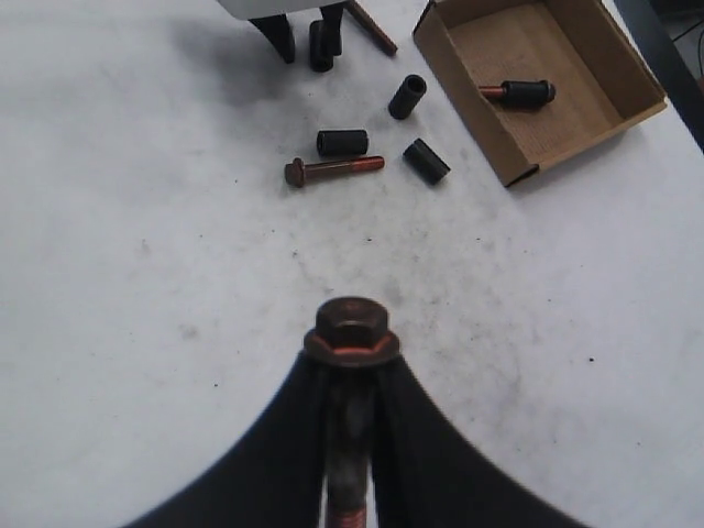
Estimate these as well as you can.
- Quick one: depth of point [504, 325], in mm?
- Along the camera's viewing axis, point [504, 325] is 383 millimeters out.
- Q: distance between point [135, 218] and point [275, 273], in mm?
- Measured point to point, point [135, 218] and point [275, 273] are 92 millimeters apart.
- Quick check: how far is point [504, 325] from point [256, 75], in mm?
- The segment joining point [504, 325] and point [256, 75] has a length of 252 millimeters.
